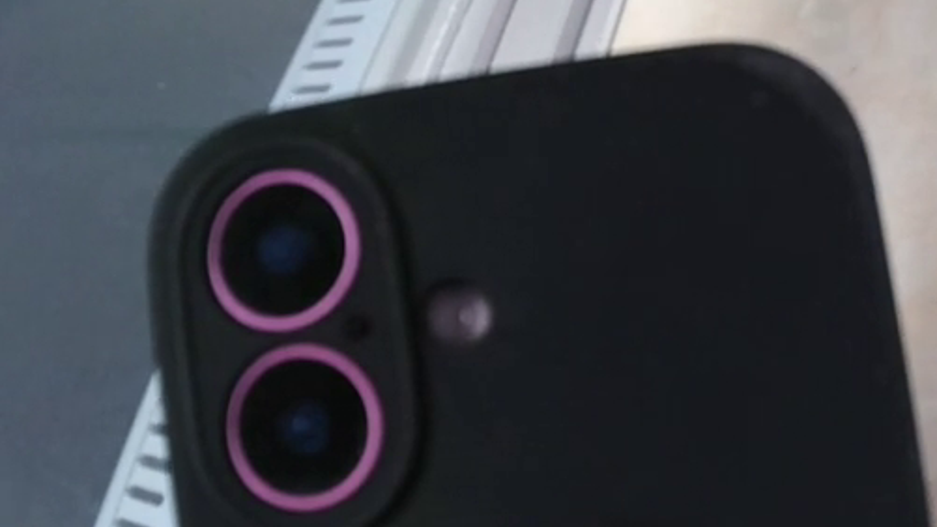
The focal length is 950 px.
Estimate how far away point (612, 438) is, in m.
0.088
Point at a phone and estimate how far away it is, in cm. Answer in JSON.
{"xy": [547, 447], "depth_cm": 8.9}
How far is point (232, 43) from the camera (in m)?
0.361
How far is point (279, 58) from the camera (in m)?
0.345
